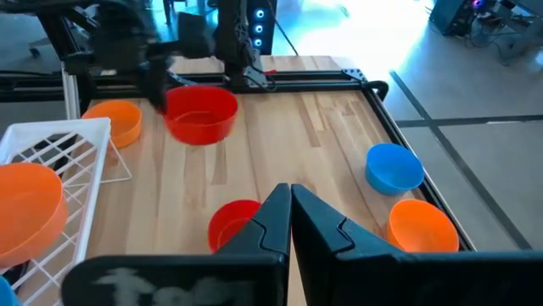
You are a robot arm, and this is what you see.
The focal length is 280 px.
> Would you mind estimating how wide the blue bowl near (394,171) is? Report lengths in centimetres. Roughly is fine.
around 12 centimetres
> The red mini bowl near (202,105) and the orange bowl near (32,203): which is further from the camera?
the red mini bowl
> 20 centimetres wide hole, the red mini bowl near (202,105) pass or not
yes
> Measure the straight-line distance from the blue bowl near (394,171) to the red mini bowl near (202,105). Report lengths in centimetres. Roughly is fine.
around 43 centimetres
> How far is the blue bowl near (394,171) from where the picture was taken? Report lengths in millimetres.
around 607 millimetres
